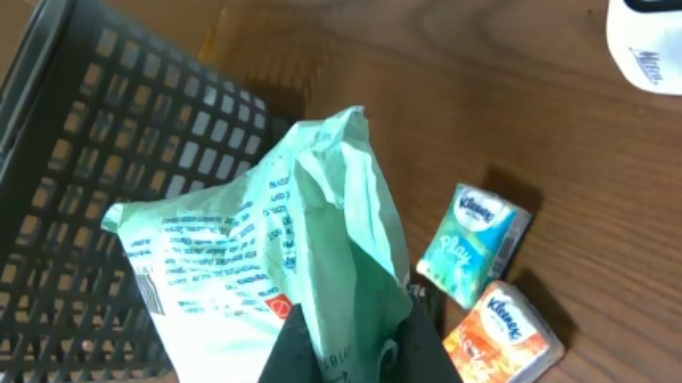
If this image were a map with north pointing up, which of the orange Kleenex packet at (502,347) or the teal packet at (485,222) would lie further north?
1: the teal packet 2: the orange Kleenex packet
1
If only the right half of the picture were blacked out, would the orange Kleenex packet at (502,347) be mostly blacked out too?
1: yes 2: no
1
